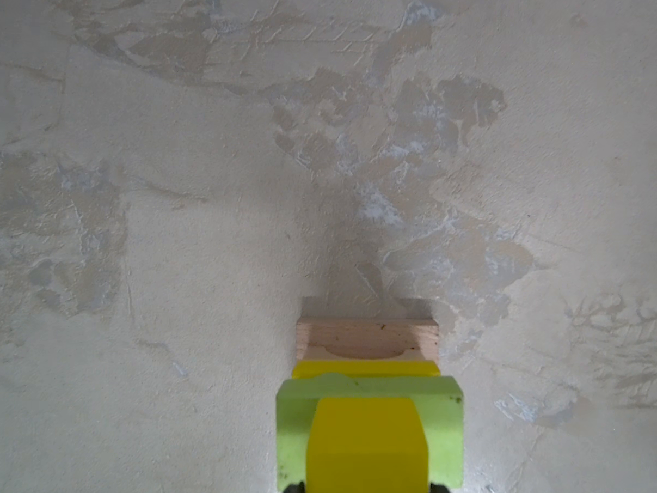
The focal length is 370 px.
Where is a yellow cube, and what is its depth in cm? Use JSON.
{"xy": [368, 445], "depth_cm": 8.8}
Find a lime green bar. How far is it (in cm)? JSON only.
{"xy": [437, 395], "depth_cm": 11.7}
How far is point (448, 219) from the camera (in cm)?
20.4
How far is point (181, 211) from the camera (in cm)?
20.1
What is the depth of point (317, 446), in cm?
8.8
